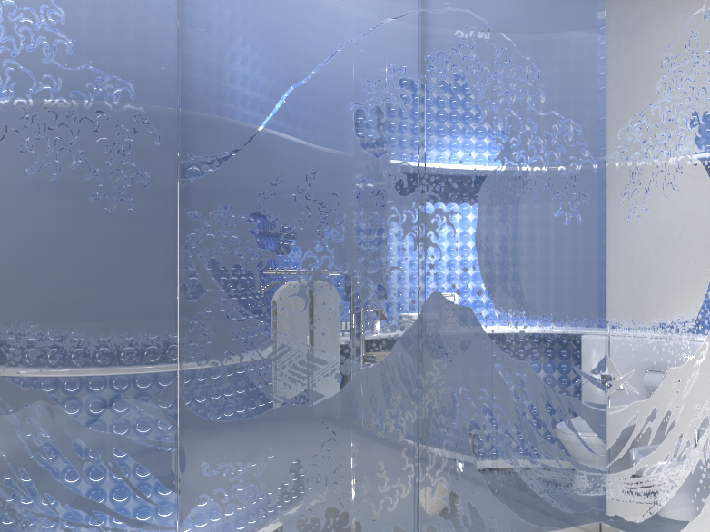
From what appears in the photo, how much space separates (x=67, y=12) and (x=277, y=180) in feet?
3.25

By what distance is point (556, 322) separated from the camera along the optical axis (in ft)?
12.6

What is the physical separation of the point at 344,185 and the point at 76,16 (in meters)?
1.22

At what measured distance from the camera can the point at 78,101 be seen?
296 centimetres

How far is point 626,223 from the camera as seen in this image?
12.5ft

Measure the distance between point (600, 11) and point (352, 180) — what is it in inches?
63.4

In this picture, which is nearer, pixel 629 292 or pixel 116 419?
pixel 116 419

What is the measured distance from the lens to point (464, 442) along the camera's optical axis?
3.62 meters

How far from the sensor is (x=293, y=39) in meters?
3.30

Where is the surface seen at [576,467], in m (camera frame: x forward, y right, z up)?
(3.90, 1.08, -0.98)

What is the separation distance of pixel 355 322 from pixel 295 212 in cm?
53

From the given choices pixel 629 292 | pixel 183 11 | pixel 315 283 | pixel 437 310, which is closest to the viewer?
pixel 183 11

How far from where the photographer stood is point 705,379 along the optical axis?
3401 mm

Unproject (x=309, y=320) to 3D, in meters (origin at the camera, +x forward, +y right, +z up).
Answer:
(3.33, -0.19, -0.22)

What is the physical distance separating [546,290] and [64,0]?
7.92 feet

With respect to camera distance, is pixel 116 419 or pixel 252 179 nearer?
pixel 116 419

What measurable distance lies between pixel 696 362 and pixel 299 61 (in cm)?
211

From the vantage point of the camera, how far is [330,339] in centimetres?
337

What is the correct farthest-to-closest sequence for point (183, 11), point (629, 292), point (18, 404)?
point (629, 292) > point (183, 11) > point (18, 404)

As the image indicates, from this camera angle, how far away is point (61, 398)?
2928mm

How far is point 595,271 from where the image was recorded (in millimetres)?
3953

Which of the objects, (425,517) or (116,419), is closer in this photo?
(116,419)

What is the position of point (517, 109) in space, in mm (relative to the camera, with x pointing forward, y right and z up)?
(3754, 754, 729)
